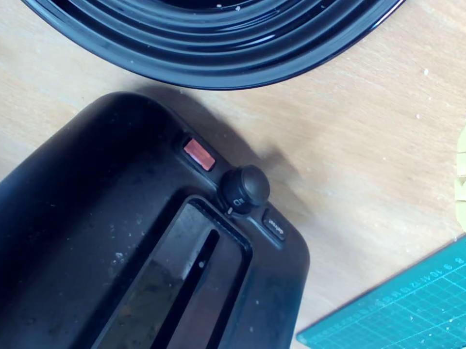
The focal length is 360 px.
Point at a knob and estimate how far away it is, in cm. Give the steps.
Location: (243, 187)
Edges: (224, 199), (266, 178)
Span in pixels = √((266 − 224)² + (199 − 178)²) = 47 px
Real span ≈ 3.8 cm
Depth = focal length × real span / span in pixels = 360 × 3.8 / 47 = 29.1 cm
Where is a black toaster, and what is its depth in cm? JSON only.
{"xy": [101, 232], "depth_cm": 21.4}
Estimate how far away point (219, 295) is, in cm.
25.6
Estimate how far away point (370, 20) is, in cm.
21.3
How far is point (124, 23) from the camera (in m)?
0.266
